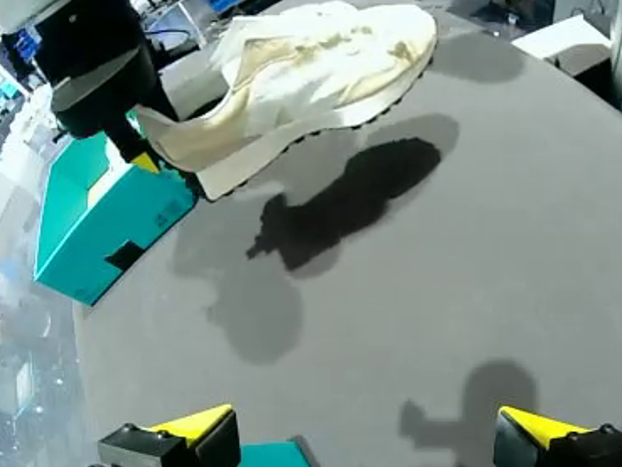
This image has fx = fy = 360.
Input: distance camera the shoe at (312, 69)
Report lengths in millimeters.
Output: 287 mm or so.
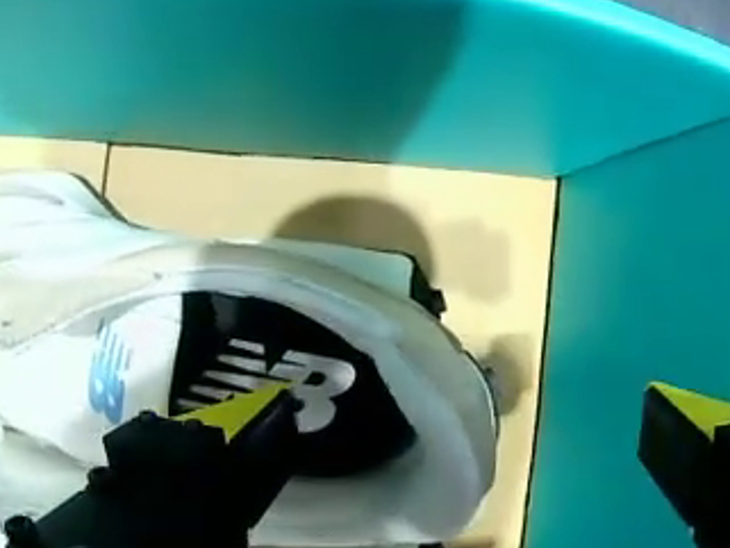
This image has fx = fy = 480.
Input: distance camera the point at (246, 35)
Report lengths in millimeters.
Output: 95 mm or so.
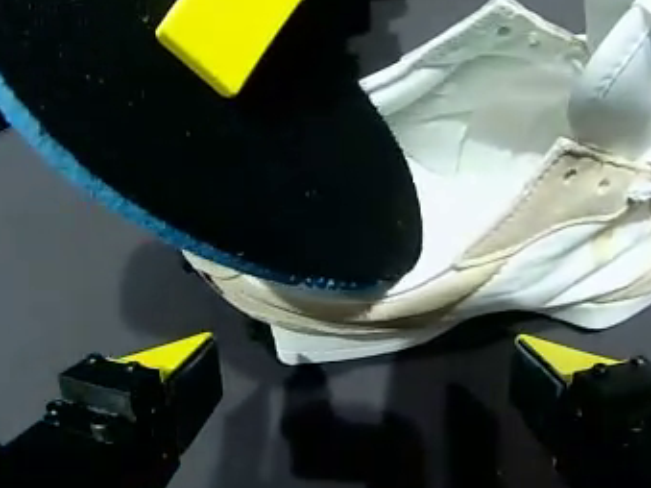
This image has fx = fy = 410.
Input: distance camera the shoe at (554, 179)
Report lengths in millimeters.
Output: 91 mm or so.
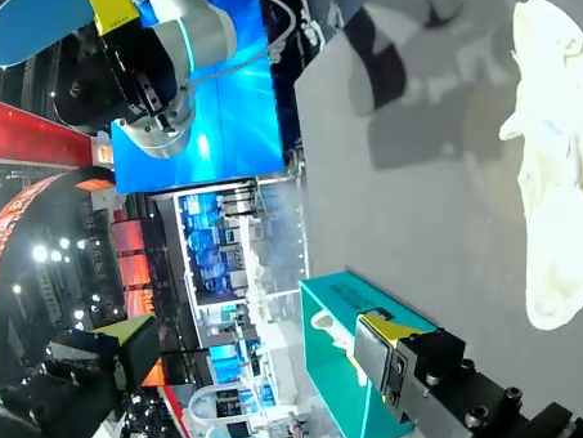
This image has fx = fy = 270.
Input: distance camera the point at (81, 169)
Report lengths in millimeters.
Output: 4879 mm or so.
